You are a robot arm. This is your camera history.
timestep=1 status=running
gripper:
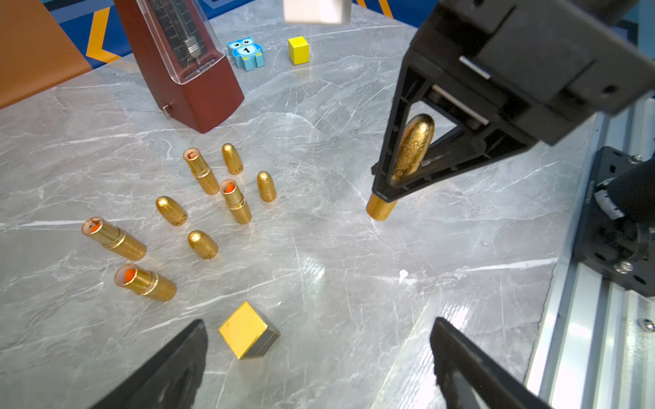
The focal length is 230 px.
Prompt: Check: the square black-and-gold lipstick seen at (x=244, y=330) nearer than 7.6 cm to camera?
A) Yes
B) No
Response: B) No

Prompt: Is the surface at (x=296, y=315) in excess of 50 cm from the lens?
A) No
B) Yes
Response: A) No

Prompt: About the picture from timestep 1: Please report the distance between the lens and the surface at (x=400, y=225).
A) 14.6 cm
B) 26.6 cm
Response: B) 26.6 cm

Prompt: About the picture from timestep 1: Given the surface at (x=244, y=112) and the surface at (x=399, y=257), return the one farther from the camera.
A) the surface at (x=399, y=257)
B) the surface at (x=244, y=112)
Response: B) the surface at (x=244, y=112)

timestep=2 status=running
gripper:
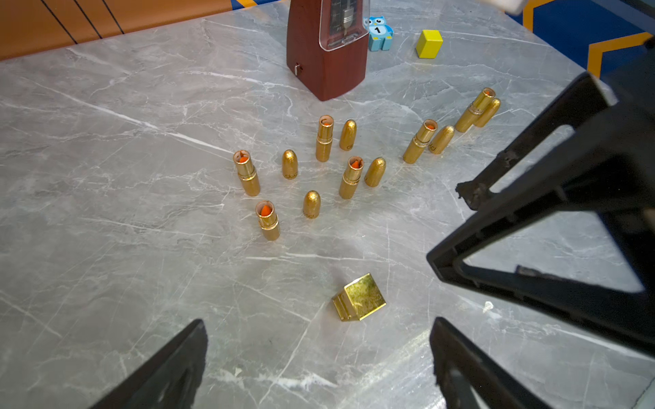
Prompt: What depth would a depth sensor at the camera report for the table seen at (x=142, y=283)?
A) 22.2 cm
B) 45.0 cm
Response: A) 22.2 cm

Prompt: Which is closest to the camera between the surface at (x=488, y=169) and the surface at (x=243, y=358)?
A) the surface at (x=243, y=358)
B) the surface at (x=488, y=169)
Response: B) the surface at (x=488, y=169)

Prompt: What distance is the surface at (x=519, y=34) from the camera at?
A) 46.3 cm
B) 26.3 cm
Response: A) 46.3 cm

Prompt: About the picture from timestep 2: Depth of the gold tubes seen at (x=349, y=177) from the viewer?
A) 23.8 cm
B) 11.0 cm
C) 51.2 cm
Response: A) 23.8 cm

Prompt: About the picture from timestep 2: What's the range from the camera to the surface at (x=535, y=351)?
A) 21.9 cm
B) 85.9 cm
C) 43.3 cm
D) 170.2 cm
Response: A) 21.9 cm

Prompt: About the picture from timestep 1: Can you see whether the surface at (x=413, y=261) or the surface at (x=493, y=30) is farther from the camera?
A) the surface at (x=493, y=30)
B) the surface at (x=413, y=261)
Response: B) the surface at (x=413, y=261)

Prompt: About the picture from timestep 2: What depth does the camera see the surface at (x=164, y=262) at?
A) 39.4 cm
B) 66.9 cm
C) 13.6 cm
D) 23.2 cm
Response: D) 23.2 cm

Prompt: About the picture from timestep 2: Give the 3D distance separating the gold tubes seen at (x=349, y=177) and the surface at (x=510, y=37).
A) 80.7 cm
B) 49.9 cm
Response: B) 49.9 cm

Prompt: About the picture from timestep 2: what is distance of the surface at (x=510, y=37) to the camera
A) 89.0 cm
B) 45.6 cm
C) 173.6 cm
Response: B) 45.6 cm

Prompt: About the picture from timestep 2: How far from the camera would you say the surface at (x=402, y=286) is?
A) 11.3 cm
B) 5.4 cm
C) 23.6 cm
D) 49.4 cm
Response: C) 23.6 cm

